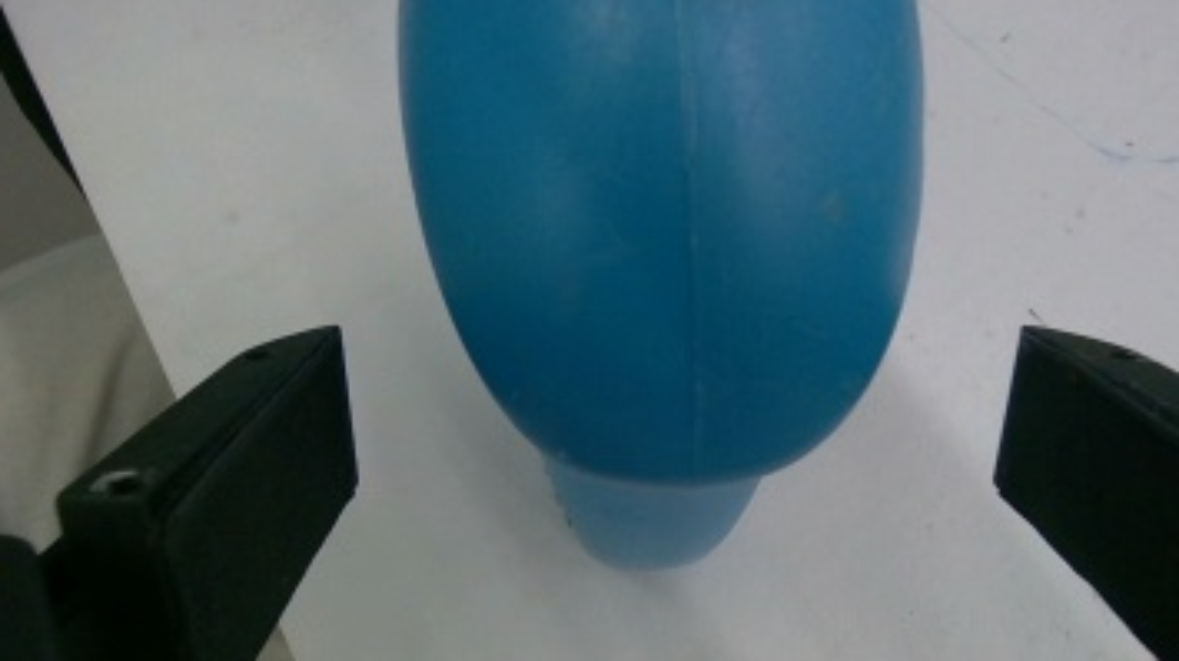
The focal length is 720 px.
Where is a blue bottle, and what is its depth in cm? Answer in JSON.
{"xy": [662, 91], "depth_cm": 5.6}
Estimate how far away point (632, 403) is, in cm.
6.5
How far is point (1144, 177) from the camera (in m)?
0.245
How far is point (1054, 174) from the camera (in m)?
0.247
